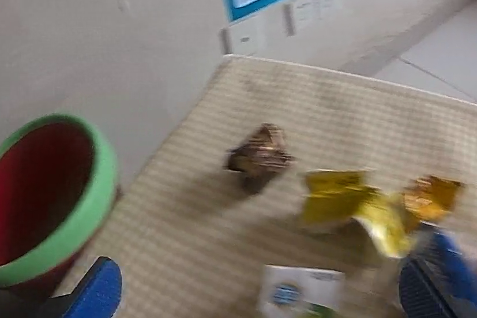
Which of the yellow wrapper located at <346, 210> or the brown wrapper located at <259, 157> would come nearer the other if slid rightward in the camera's view? Answer: the brown wrapper
Looking through the camera, which side of the brown wrapper located at <259, 157> does the yellow wrapper located at <346, 210> not sit on, right or left? Answer: left
In a y-up frame laid over the photo, is the y component of the offset vector from the yellow wrapper located at <346, 210> toward the brown wrapper located at <259, 157> positive or negative? Answer: positive
